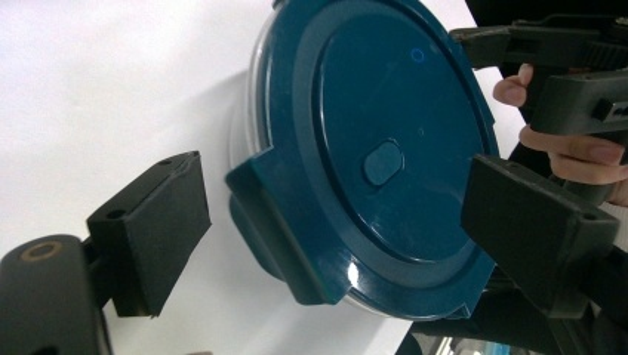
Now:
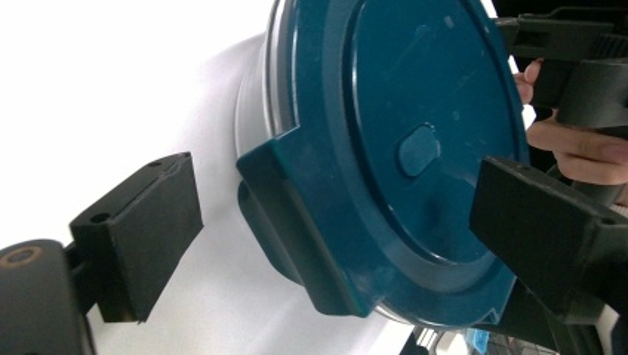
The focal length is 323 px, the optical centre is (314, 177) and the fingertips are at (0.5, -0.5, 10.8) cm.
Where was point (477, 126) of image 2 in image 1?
[445, 141]
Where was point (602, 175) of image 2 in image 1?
[590, 175]
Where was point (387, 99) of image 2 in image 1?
[352, 121]
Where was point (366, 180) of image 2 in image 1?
[335, 190]
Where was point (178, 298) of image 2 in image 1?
[182, 298]
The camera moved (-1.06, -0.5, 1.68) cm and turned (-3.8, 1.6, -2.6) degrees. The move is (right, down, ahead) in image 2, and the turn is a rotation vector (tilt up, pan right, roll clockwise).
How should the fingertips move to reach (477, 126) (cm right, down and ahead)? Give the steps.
Same point in image 1: (445, 141)
Lens distortion: small
Corrected for the turn = (445, 141) rotated by (3.8, -1.6, 2.6) degrees = (438, 125)
Shift in x = 438 - 477 = -39 px
Pixels from centre = 438 - 314 = 124 px
Depth = (focal length * move right - pixels from centre * move ahead) / shift = (323 * (-1.06) - 124 * 1.68) / (-39) = (-342.38 - 208.32) / (-39) = -550.7 / (-39) = 14.1 cm
Right of the camera = (x - centre x) * depth / focal length = (477 - 314) * 14.1 / 323 = 7.1 cm
Down from the camera = (y - centre y) * depth / focal length = (126 - 177) * 14.1 / 323 = -2.2 cm
From the fingertips = (right, down, depth) - fingertips = (7.1, -2.2, 14.1) - (0.5, -0.5, 10.8) = (6.6, -1.7, 3.3) cm
Is that point where the fingertips would close? no
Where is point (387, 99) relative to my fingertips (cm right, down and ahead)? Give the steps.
Same point in image 1: (352, 121)
Lens distortion: small
Corrected for the turn = (352, 121) rotated by (3.8, -1.6, 2.6) degrees = (346, 100)
Shift in x = 346 - 387 = -41 px
Pixels from centre = 346 - 314 = 32 px
Depth = (focal length * move right - pixels from centre * move ahead) / shift = (323 * (-1.06) - 32 * 1.68) / (-41) = (-342.38 - 53.76) / (-41) = -396.14 / (-41) = 9.7 cm
Right of the camera = (x - centre x) * depth / focal length = (387 - 314) * 9.7 / 323 = 2.2 cm
Down from the camera = (y - centre y) * depth / focal length = (99 - 177) * 9.7 / 323 = -2.3 cm
From the fingertips = (right, down, depth) - fingertips = (2.2, -2.3, 9.7) - (0.5, -0.5, 10.8) = (1.7, -1.8, -1.1) cm
Is that point where the fingertips would close? no
